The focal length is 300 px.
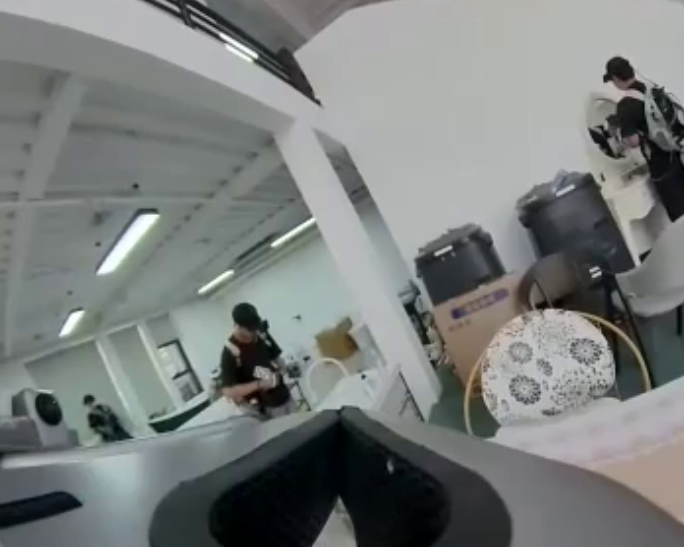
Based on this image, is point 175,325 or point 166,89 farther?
point 175,325

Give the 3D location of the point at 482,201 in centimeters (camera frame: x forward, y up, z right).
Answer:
(232.6, 59.8, 117.8)

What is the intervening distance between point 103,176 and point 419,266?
7.598 feet

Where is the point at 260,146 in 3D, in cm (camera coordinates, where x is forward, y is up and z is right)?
(249.6, 114.2, -73.2)

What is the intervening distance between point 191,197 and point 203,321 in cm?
317.2

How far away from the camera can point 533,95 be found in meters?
2.02

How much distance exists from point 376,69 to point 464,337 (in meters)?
2.47

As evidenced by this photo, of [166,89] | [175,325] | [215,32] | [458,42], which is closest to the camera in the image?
[166,89]

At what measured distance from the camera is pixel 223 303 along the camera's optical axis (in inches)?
213.10

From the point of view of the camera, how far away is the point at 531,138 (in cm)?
209.2

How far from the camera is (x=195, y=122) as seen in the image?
70.23 inches

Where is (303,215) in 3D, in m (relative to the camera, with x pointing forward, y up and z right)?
(4.624, 0.919, -0.605)

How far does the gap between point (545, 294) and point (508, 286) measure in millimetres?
225

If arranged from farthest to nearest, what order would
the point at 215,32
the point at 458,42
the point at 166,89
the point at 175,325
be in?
the point at 175,325
the point at 458,42
the point at 215,32
the point at 166,89

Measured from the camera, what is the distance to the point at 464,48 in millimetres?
2151

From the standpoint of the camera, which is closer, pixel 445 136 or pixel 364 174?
pixel 445 136

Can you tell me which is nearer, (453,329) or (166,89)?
(166,89)

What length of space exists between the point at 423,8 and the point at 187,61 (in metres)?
2.41

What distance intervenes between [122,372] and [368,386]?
4.53m

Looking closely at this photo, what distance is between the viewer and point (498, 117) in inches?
85.21

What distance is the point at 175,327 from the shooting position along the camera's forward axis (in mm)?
4830

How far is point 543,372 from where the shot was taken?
761 millimetres

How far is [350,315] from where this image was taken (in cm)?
527.9
